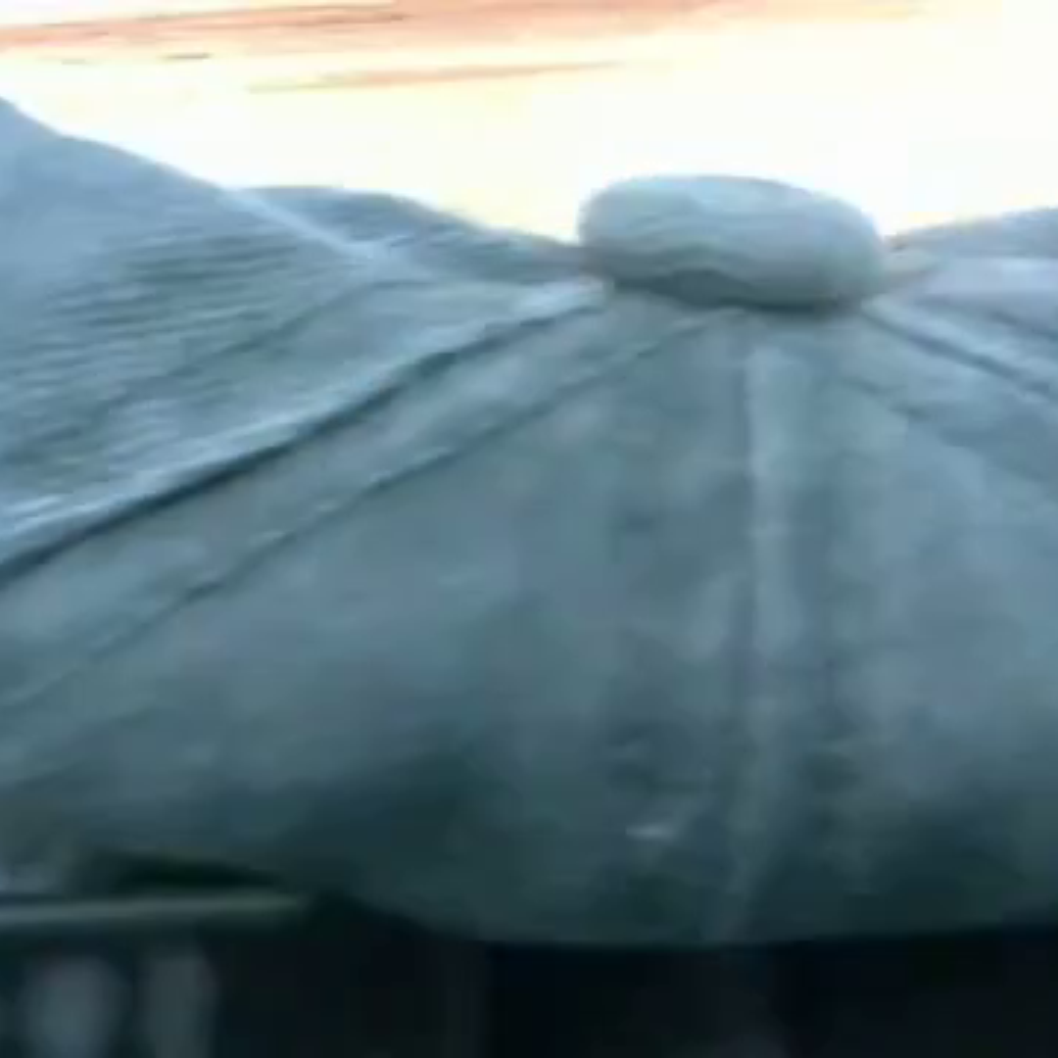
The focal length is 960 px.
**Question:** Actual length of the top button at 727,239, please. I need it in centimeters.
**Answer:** Roughly 2.5 centimeters.

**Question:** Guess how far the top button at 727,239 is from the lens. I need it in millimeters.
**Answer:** Roughly 77 millimeters.

